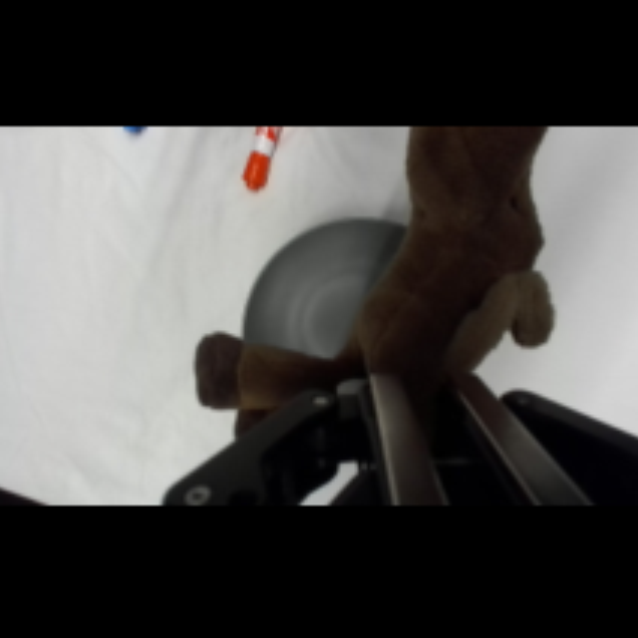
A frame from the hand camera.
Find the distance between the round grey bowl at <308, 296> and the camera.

0.323 metres

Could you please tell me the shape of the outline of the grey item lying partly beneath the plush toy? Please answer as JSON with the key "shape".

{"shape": "round"}

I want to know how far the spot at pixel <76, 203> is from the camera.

0.321 metres

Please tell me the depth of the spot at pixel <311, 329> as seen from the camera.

0.325 metres

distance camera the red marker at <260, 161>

0.298 metres

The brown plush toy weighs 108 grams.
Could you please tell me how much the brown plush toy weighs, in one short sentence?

The brown plush toy weighs 108 grams.

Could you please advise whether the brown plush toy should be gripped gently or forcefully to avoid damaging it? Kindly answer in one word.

Gently

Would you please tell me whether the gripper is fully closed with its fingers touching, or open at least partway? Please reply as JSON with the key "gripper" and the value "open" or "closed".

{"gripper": "open"}

